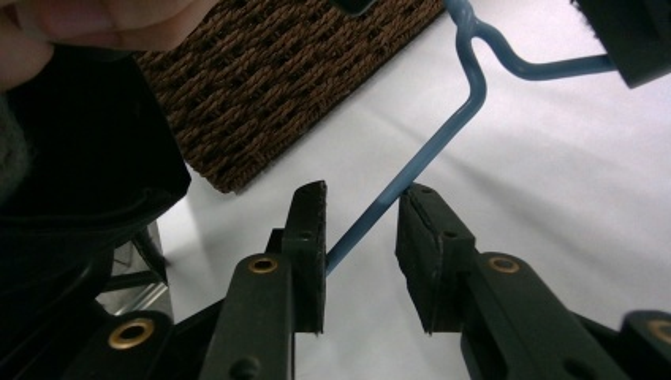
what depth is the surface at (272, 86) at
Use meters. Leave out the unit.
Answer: 0.191
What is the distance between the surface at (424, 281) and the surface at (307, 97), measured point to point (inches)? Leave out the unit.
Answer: 5.8
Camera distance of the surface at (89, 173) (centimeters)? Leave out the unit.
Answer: 9.3
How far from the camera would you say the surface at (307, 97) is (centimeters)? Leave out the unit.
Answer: 20.2
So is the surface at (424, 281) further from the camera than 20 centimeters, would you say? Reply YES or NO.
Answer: NO
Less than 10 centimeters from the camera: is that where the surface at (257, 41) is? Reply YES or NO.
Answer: NO
